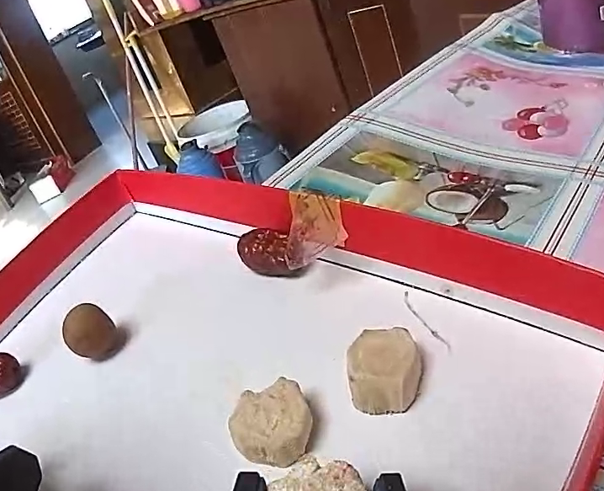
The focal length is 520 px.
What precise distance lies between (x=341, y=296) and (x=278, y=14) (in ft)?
4.463

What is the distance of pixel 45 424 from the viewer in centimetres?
17.8

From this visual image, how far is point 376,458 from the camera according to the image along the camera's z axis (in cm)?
13.5

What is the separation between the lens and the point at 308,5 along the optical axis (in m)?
1.295

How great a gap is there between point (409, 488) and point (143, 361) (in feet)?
0.372

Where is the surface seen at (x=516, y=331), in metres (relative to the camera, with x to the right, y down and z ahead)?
(0.071, 0.026, 0.159)

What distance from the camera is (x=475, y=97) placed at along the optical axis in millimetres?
326

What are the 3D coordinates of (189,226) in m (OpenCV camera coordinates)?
(-0.057, -0.010, 0.260)

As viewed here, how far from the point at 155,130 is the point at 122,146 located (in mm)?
1214

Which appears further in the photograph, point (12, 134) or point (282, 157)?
point (12, 134)

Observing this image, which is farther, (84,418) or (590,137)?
(590,137)

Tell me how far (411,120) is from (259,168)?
1305 mm

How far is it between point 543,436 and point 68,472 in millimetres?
156

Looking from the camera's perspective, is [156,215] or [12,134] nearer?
[156,215]

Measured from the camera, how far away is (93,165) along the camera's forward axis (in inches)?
124.48

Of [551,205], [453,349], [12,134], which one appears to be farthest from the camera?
[12,134]

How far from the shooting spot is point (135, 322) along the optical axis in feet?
0.693

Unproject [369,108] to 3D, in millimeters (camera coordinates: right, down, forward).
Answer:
(42, -89, 324)

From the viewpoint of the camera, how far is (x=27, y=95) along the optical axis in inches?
122.57

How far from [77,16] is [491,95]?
17.442ft

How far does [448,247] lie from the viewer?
6.67 inches

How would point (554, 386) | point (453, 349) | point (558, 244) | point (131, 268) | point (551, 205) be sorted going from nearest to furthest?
point (554, 386) < point (453, 349) < point (558, 244) < point (551, 205) < point (131, 268)

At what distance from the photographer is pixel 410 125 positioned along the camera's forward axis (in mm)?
302
